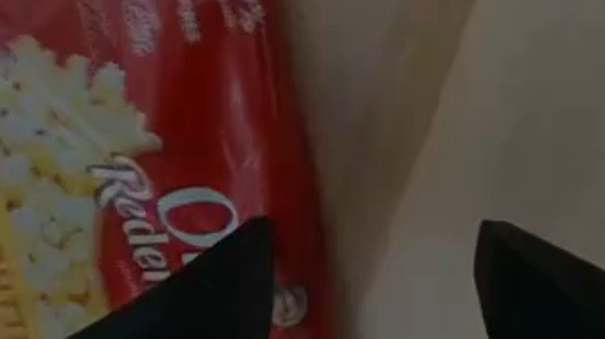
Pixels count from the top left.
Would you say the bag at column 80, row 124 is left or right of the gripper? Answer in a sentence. To center on the bag at column 80, row 124, the arm must translate left.
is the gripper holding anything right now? no, it doesn't look like it
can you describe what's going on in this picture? a shiny red popcorn package with a picture of popcorn on it lies on a pale surface, on the left side of the view. two dark gripper fingers poke in from the bottom, and the whole image is dim and a bit blurry.
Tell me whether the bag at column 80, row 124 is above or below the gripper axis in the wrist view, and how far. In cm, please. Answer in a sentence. According to the wrist camera, the bag at column 80, row 124 sits relative to the claw's center line at 2 centimeters up.
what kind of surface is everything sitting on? it's a plain, pale beige surface that looks dim in this light.
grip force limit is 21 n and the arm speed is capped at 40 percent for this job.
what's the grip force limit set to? the grip force limit is 21 n.
